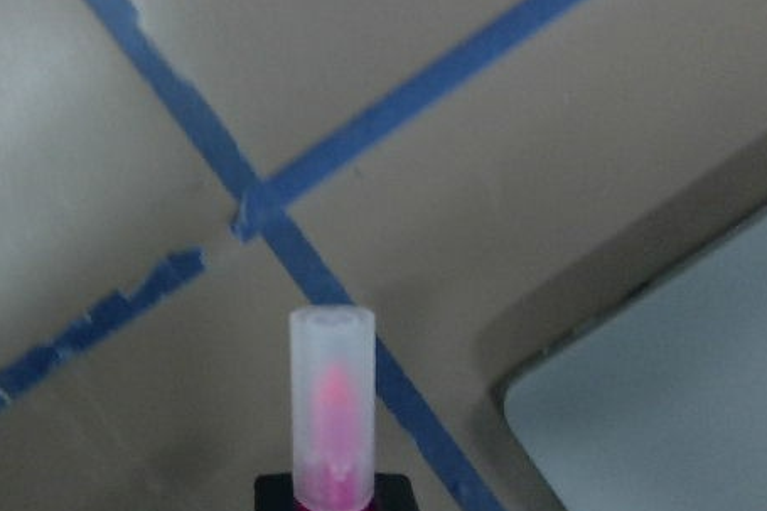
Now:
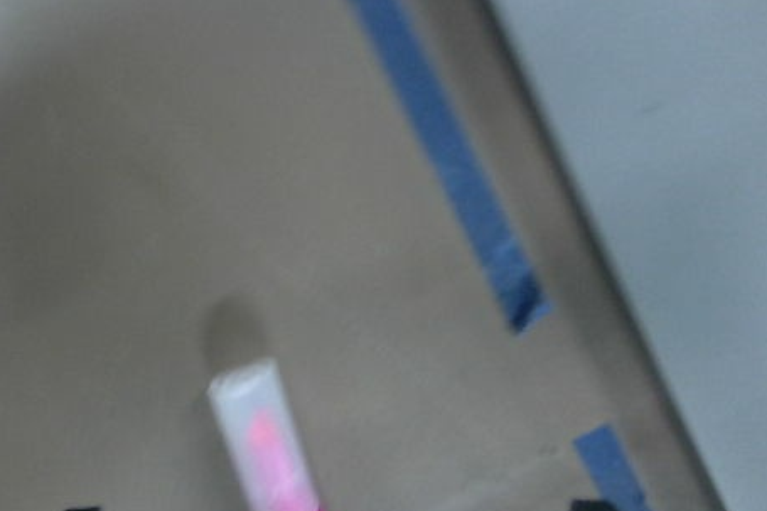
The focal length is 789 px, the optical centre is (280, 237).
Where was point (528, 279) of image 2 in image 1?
out of view
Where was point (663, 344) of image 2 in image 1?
out of view
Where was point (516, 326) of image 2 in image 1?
out of view
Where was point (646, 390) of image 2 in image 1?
out of view
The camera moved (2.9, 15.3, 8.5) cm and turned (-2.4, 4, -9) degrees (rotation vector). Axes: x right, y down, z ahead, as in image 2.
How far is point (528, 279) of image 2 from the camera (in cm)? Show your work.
Same point in image 1: out of view, so can't triangulate
Estimated depth ≈ 18.4 cm
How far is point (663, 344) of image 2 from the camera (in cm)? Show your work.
Same point in image 1: out of view, so can't triangulate
Estimated depth ≈ 18.8 cm
